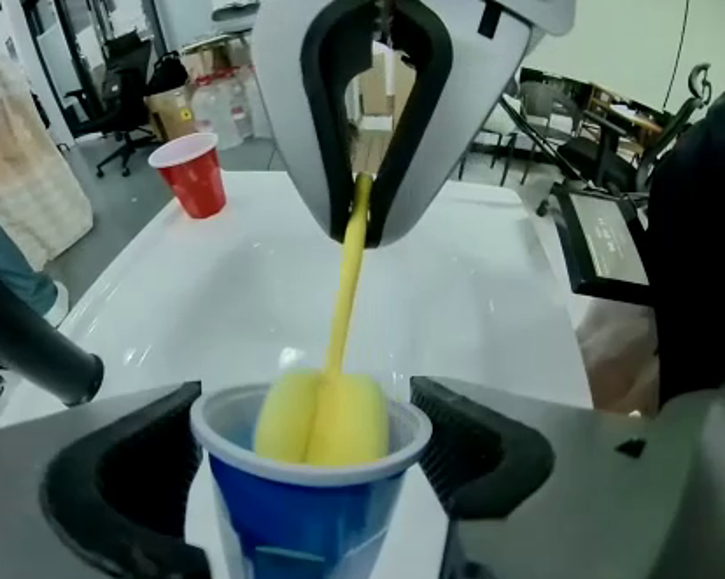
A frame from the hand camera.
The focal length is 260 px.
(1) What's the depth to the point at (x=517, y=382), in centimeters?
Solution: about 17.7 centimeters
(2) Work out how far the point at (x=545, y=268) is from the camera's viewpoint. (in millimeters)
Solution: about 235 millimeters
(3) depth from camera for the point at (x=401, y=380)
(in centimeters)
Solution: about 18.8 centimeters
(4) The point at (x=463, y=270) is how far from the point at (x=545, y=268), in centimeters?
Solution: about 8.2 centimeters
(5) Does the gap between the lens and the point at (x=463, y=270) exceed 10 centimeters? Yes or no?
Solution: yes
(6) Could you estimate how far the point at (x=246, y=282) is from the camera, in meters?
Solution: about 0.221 meters
